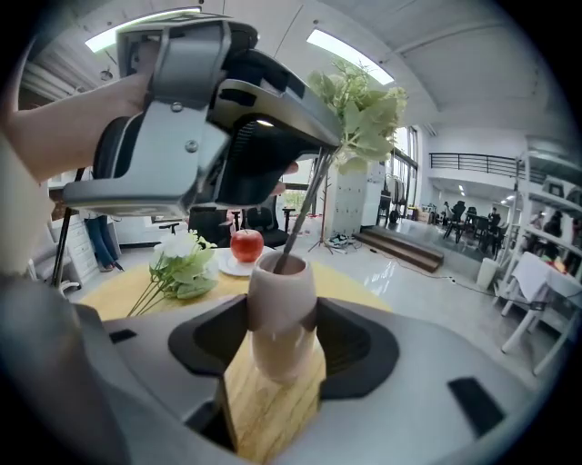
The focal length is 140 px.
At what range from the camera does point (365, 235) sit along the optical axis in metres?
2.683

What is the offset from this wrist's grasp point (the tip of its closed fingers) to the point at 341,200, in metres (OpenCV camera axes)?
(1.086, -0.654, 2.395)

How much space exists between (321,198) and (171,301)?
295.1cm

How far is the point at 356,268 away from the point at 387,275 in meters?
0.418

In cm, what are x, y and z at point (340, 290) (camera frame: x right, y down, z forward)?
(10.7, 11.4, 24.4)

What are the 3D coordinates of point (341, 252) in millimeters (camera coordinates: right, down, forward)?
(917, 339, 2141)

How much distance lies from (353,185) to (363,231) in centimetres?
106.7

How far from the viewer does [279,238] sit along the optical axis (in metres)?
1.349

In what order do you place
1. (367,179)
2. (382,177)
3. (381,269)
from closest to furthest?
(381,269) → (367,179) → (382,177)

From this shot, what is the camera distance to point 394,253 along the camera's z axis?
1977 mm

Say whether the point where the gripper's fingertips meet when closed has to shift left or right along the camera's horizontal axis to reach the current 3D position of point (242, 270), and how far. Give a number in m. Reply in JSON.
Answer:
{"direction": "left", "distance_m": 0.086}

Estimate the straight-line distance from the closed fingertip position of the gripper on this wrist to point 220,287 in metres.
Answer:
0.177

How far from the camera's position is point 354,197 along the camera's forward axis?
2612 mm

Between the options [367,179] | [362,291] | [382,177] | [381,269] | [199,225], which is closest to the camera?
[362,291]

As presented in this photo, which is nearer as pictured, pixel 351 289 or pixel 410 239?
pixel 351 289

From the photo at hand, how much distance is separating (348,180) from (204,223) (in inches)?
100.48

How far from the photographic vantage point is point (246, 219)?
1.673 m

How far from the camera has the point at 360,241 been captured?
2621 mm

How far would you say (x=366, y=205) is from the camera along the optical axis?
280.8 centimetres

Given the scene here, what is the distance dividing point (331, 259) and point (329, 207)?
43.39 inches

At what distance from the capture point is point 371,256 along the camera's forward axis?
198.4 centimetres

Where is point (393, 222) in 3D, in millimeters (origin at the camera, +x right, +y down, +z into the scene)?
(3204, -251, 3467)

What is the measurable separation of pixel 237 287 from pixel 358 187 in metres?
3.034

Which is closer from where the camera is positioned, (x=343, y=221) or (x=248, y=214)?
(x=248, y=214)

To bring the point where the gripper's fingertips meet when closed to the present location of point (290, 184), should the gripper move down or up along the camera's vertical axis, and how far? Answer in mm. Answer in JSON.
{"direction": "up", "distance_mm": 1072}

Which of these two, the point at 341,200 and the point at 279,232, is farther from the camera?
the point at 341,200

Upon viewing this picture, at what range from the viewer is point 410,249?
1.879 meters
